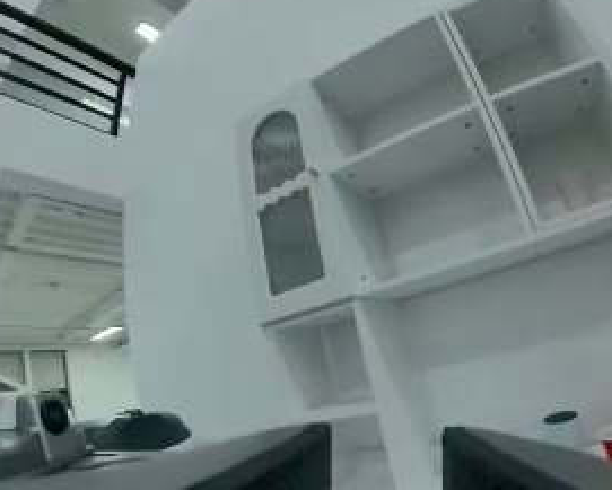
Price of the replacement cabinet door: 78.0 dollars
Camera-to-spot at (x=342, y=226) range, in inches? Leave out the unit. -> 31.9
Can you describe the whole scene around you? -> A white shelving unit with mostly empty compartments and a cabinet door with an arched, dark-looking window stands against a white wall. On the left there is a black railing up high, a ceiling with lights, and some dark and grey equipment lower down. Two dark gripper fingers reach in from the bottom, and a grey-blue cup-like item and part of something red are visible at the lower right.
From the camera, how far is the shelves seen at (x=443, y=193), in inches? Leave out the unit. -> 35.4
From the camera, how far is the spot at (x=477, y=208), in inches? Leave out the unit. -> 32.7
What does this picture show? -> It shows a tilted view of a white wall unit with open shelves and a small arched-window cabinet door, with the dark fingers of a gripper at the bottom edge.
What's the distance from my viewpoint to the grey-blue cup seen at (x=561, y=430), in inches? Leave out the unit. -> 19.6
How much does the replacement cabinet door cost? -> The replacement cabinet door costs 78.0 dollars.
